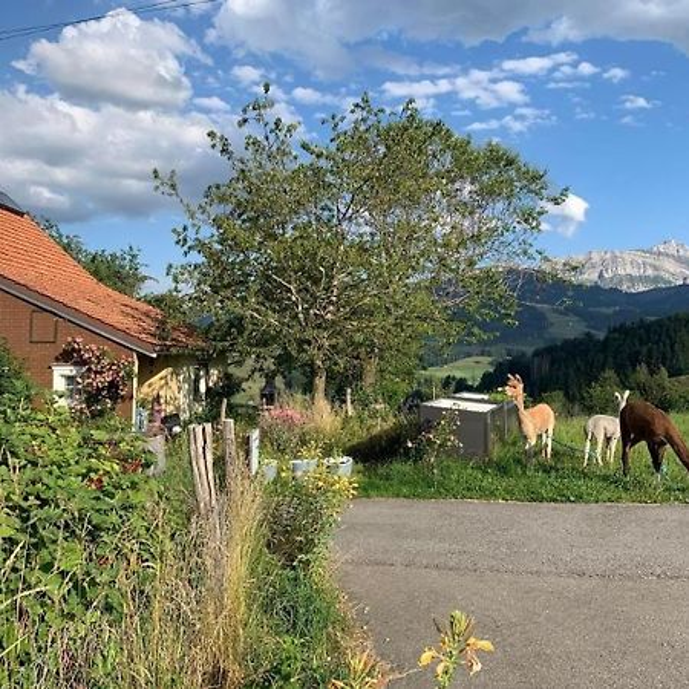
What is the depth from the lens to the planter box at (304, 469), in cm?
1046.9
